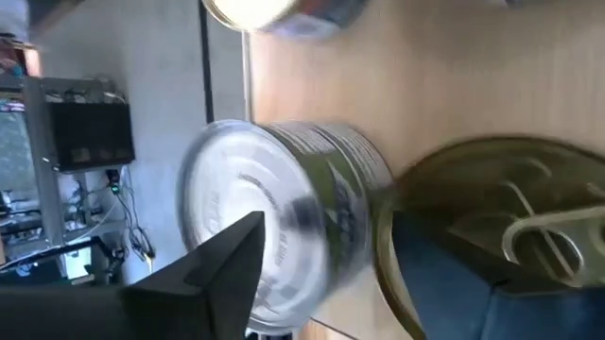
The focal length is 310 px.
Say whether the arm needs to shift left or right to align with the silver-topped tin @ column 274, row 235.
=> left
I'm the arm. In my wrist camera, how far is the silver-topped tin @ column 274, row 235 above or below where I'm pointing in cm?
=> 0.5 cm down
